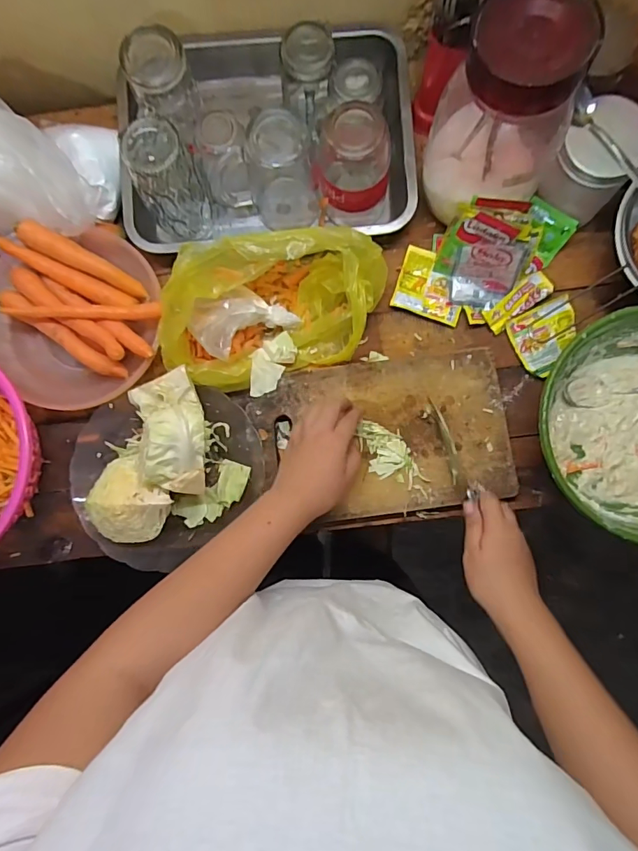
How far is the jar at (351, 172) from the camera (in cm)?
52.7
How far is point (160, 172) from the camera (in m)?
0.493
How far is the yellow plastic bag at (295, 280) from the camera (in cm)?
51.8
